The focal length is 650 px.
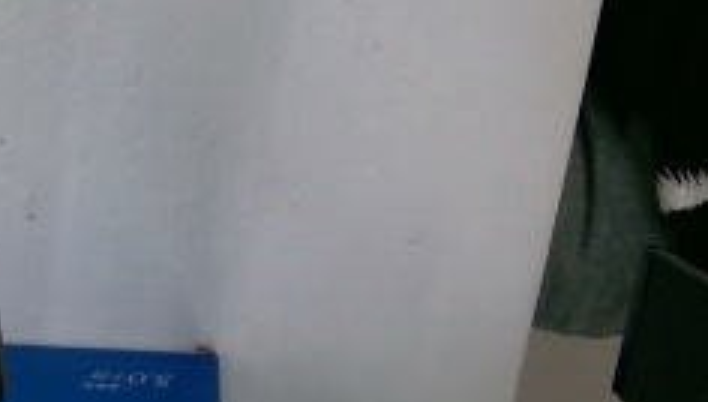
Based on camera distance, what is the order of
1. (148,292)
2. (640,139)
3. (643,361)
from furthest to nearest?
(640,139) > (148,292) > (643,361)

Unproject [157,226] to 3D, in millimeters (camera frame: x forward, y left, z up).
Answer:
(263, 82, -10)

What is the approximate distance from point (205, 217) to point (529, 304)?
0.501 feet

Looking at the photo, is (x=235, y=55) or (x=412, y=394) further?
(x=412, y=394)

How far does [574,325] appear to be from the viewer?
0.461 meters

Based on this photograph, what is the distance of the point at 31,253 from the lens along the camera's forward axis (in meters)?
0.252

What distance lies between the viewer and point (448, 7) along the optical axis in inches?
10.84

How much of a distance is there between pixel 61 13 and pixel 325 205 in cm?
12.9

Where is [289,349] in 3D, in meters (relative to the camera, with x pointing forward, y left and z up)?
(0.286, 0.029, -0.066)

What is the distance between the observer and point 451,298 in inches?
11.78

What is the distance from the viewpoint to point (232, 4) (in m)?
0.255

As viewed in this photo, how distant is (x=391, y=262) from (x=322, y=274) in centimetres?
3.1

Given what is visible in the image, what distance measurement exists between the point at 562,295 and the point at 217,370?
250 mm

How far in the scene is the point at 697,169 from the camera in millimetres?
387

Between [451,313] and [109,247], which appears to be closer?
[109,247]

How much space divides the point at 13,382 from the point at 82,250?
0.060 metres

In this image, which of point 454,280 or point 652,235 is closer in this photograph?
point 454,280

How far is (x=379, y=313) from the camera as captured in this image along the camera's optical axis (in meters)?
0.293

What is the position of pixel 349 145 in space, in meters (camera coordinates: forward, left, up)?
(0.276, 0.003, 0.023)

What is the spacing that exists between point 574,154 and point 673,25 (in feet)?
0.266

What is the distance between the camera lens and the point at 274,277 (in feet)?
0.913

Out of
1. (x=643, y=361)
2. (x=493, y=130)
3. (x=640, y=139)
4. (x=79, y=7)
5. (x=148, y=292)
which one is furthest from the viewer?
(x=640, y=139)

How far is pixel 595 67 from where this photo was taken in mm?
391
